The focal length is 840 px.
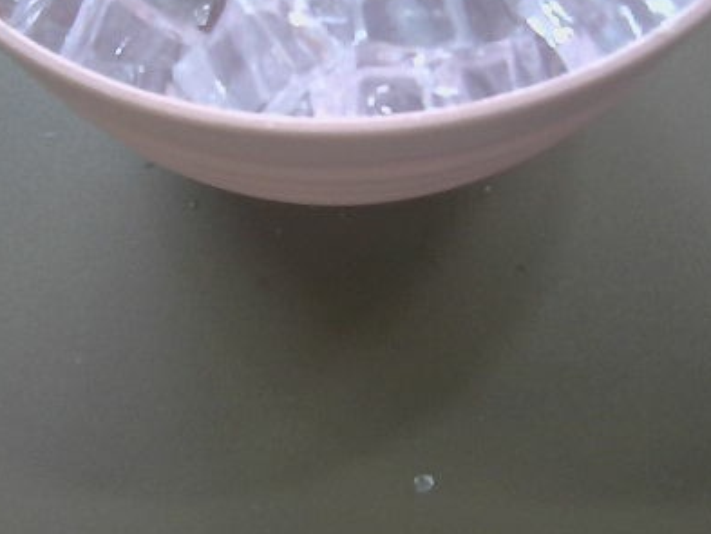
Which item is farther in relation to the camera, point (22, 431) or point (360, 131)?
point (22, 431)

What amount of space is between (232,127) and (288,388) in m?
0.10

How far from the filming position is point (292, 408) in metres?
0.22

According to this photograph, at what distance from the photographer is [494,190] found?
24.4 centimetres

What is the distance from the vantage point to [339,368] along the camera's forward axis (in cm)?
22.4

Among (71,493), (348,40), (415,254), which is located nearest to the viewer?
(348,40)

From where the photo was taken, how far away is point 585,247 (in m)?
0.24

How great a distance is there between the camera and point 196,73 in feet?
0.54

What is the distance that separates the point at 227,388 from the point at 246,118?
101 mm

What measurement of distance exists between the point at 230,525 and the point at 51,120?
0.13 metres

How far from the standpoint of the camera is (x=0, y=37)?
0.480ft

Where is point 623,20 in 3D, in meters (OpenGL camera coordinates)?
(0.055, 0.051, -0.177)

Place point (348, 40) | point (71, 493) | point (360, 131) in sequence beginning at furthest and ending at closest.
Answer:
1. point (71, 493)
2. point (348, 40)
3. point (360, 131)

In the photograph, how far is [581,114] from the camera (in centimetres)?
16.5

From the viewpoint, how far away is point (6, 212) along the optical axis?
24.0cm

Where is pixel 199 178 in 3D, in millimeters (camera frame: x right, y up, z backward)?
(-33, 19, -178)

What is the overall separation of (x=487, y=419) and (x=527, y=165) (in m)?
0.07

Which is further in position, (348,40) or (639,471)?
(639,471)

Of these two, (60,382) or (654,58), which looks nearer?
(654,58)

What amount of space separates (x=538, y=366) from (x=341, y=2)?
109 mm

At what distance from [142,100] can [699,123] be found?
0.18m

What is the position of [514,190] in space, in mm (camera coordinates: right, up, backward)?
(45, 22, -244)

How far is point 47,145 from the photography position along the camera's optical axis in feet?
0.81
